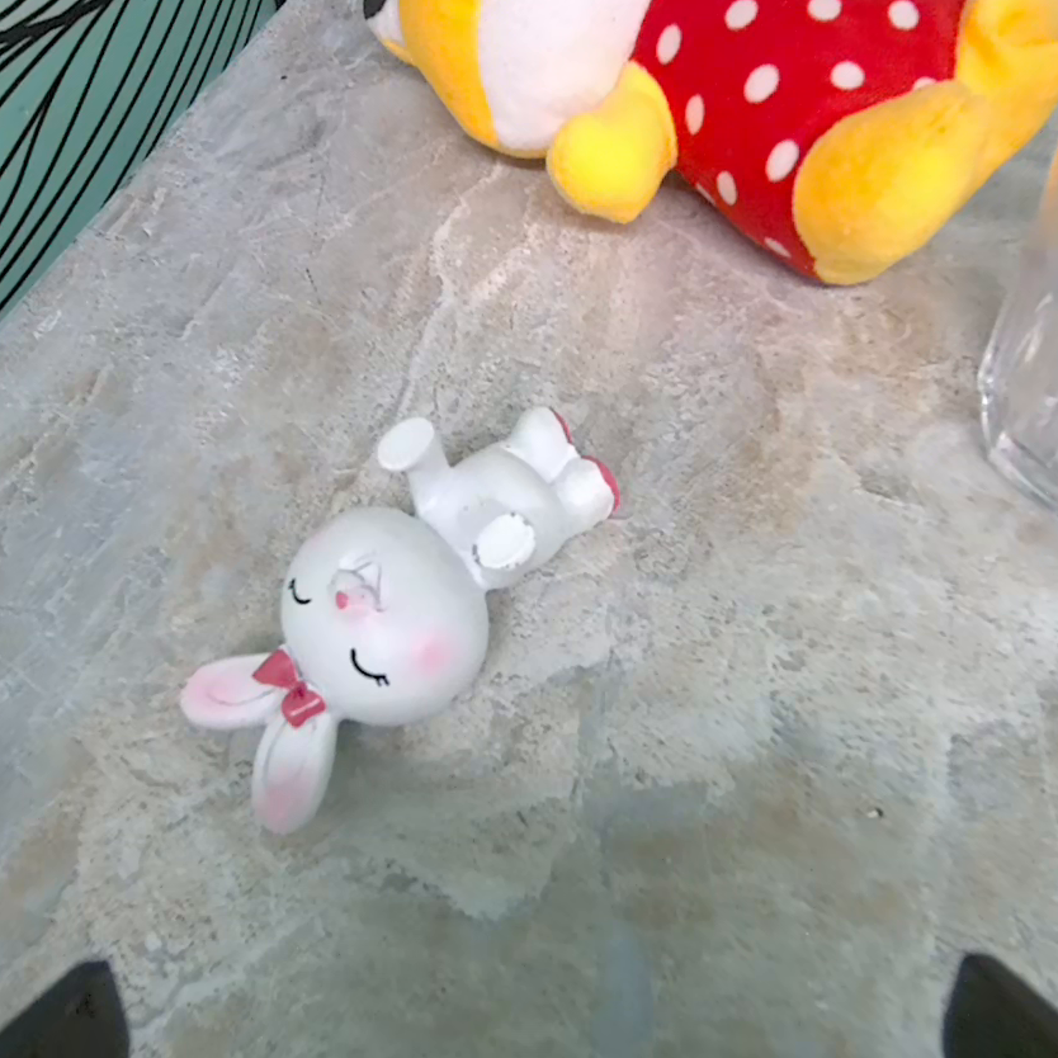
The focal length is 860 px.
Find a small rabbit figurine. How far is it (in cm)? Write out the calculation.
Pixel: (387, 623)
Edges: (252, 775), (550, 410)
Span in pixels = √((550 − 252)² + (775 − 410)²) = 471 px
Physical span ≈ 9.2 cm
Distance = focal length × physical span / span in pixels = 860 × 9.2 / 471 = 16.8 cm
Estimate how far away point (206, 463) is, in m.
0.219
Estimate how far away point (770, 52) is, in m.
0.211
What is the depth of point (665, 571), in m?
0.195
